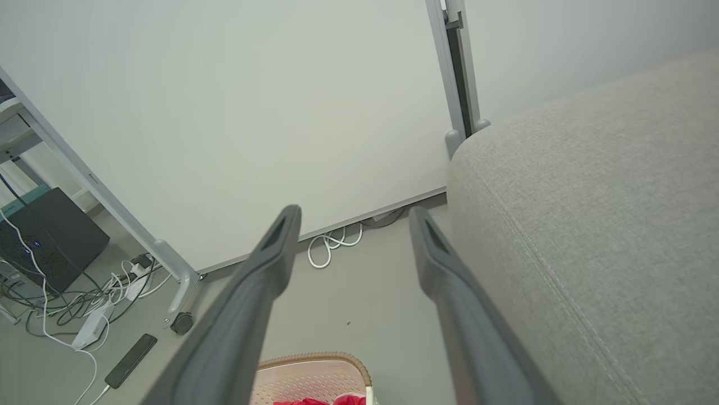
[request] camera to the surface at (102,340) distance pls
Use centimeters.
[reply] 94.8
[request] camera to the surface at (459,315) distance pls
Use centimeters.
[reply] 6.5
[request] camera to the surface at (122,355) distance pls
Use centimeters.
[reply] 84.8
